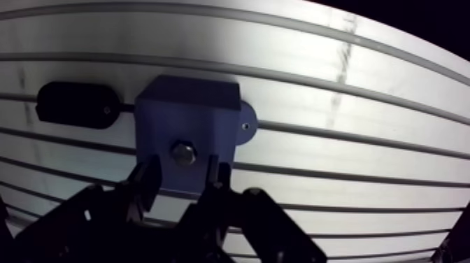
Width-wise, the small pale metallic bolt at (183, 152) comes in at 0.7 in.
